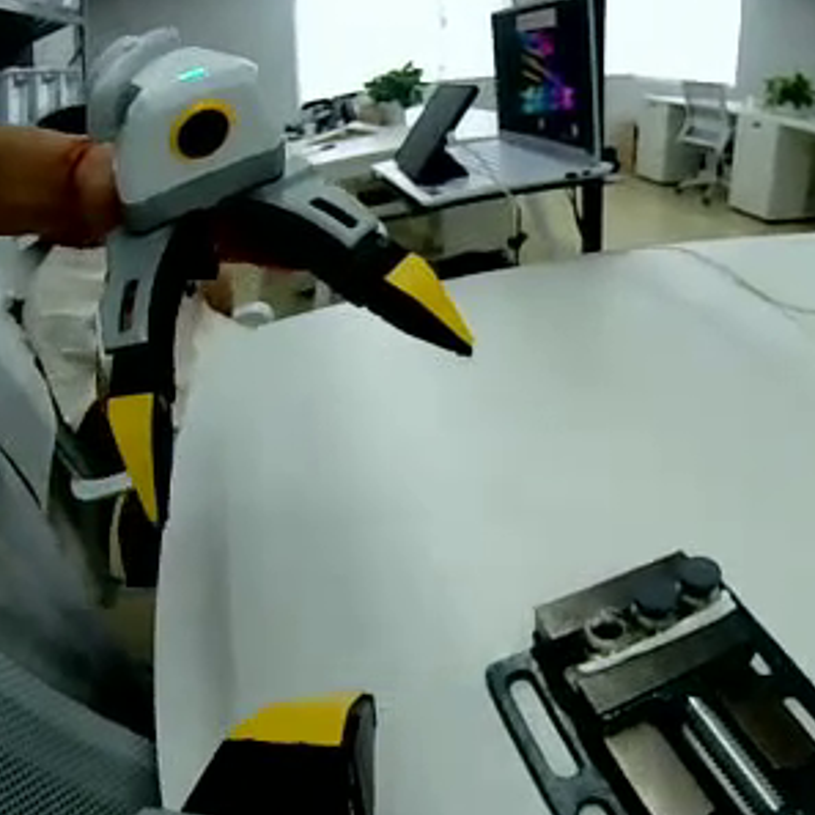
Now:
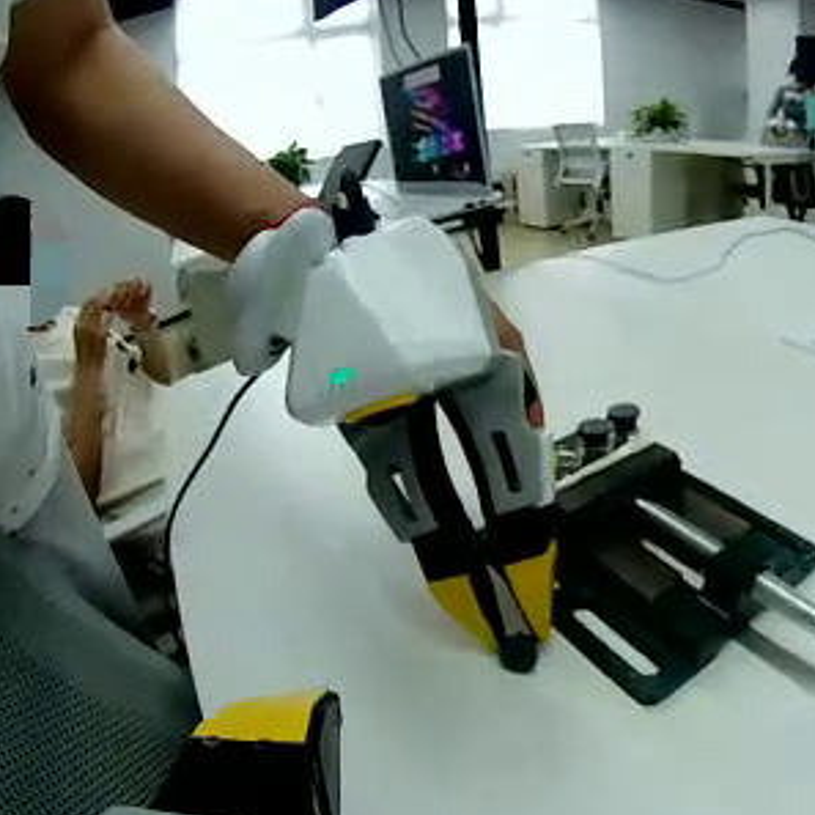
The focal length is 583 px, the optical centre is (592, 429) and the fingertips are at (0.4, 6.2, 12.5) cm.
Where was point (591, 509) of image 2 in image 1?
[627, 709]
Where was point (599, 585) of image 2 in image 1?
[618, 792]
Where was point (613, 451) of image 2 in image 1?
[674, 624]
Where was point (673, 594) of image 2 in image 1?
out of view
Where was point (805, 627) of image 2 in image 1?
out of view
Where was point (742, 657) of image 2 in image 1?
out of view
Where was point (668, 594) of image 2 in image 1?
out of view
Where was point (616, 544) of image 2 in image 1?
[648, 753]
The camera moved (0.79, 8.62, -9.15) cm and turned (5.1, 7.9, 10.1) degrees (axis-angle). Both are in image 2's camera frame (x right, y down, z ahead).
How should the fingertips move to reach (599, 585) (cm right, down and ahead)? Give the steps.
Match in image 1: (618, 792)
Lens distortion: too large to triangulate
Depth: about 28.5 cm
Right of the camera: about 0.4 cm
Down from the camera: about 7.9 cm
From the fingertips = (right, down, depth) - fingertips = (0.4, 7.9, 28.5) - (0.4, 6.2, 12.5) = (0.0, 1.7, 16.0) cm
Between the fingers? no
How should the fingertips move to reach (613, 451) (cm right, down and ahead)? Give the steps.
Match in image 1: (674, 624)
Lens distortion: small
With the camera's turn undone = (674, 624) rotated by (-5.1, -7.9, -10.1) degrees = (633, 669)
Disparity in y = 669 - 451 = 218 px
Pixels from centre = 669 - 429 = 240 px
Depth = (focal length * move down - pixels from centre * move ahead) / disparity = (583 * 8.62 - 240 * (-9.15)) / 218 = (5025.46 - (-2196)) / 218 = 7221.46 / 218 = 33.1 cm
Right of the camera = (x - centre x) * depth / focal length = (613 - 592) * 33.1 / 583 = 1.2 cm
Down from the camera = (y - centre y) * depth / focal length = (451 - 429) * 33.1 / 583 = 1.2 cm
From the fingertips = (right, down, depth) - fingertips = (1.2, 1.2, 33.1) - (0.4, 6.2, 12.5) = (0.8, -5.0, 20.6) cm
Between the fingers? no
